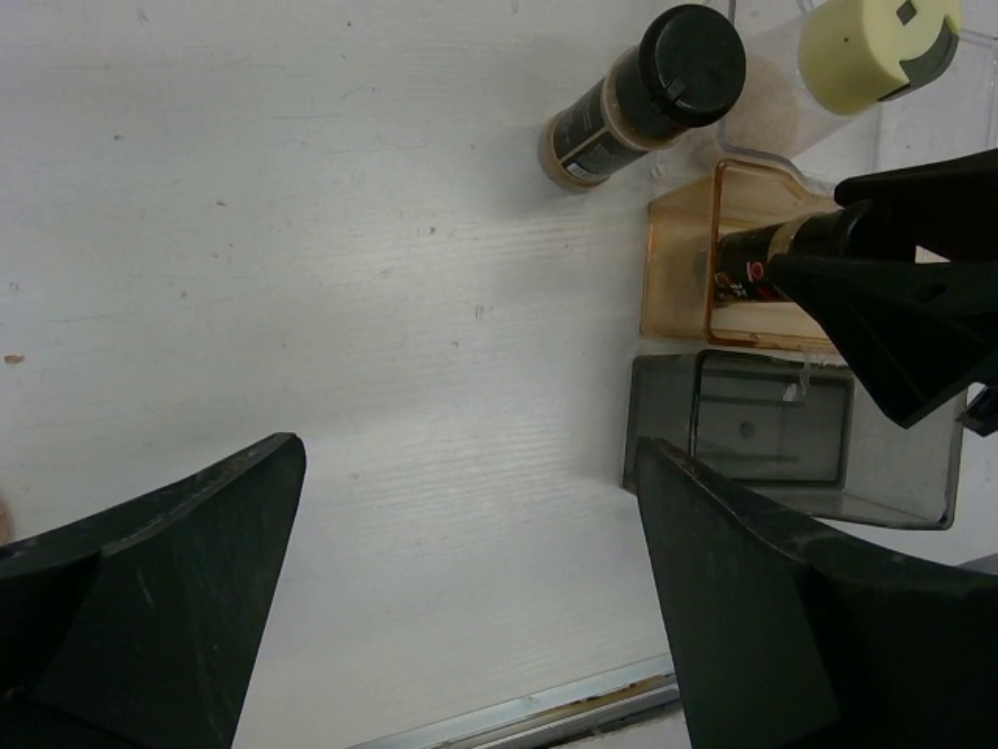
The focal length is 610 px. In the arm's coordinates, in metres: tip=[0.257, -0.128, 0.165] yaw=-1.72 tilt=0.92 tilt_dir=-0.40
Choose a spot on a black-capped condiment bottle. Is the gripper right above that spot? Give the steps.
Black-capped condiment bottle: pixel (674, 85)
Spot straight below the gripper: (383, 413)
Offset right in the image ≈ 0.083 m
Offset up in the image ≈ 0.118 m
Image right, in the arm's axes = (cos(yaw), sin(yaw)) = (cos(-1.72), sin(-1.72)) = (-0.149, -0.989)
Image up, in the arm's axes = (-sin(yaw), cos(yaw)) = (0.989, -0.149)
Move = offset right · image right + offset up · image up = 0.083 · (-0.149, -0.989) + 0.118 · (0.989, -0.149) = (0.104, -0.100) m
Goal = tip + move = (0.257, -0.128) + (0.104, -0.100) = (0.361, -0.228) m
Distance to move = √(0.104² + (-0.100)²) = 0.144 m
Lined up (within 0.02 m)? 0.144 ≥ 0.02, so no
